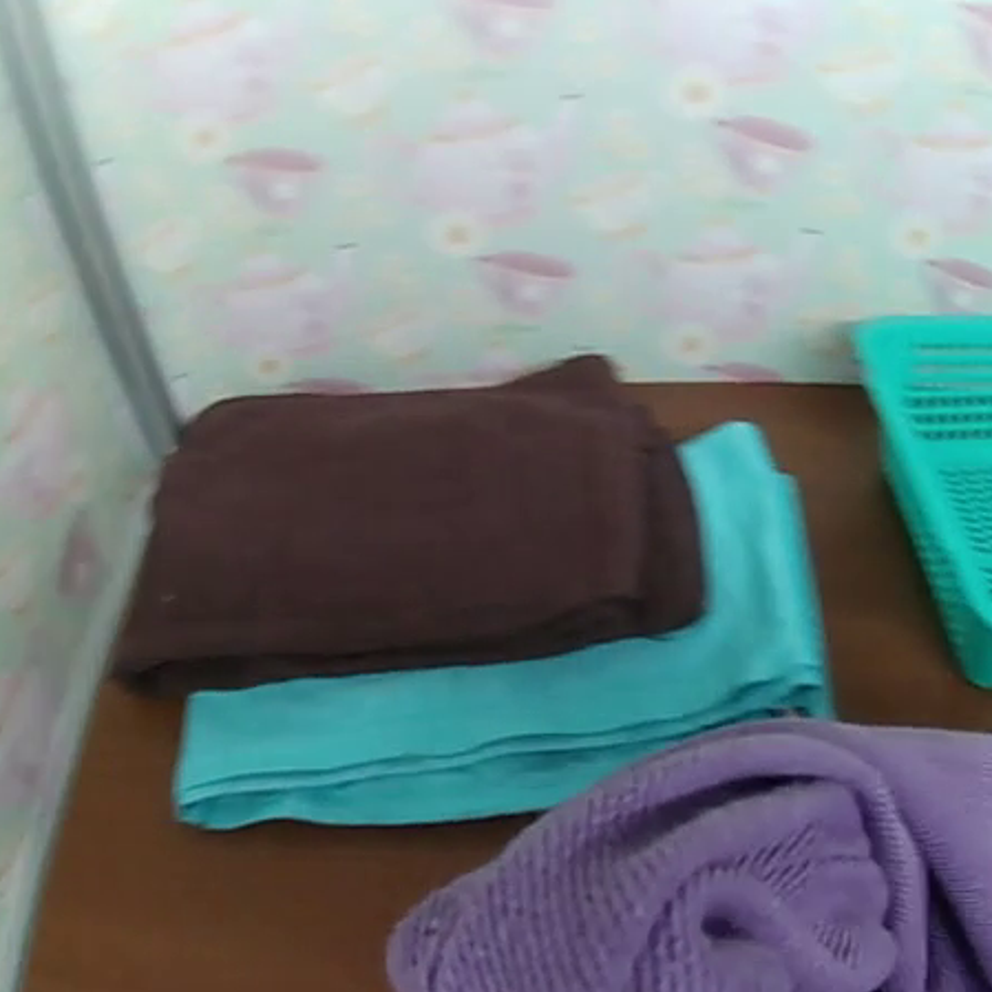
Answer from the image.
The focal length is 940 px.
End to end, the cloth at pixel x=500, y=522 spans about 333mm.
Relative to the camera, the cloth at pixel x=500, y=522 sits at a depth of 533mm.
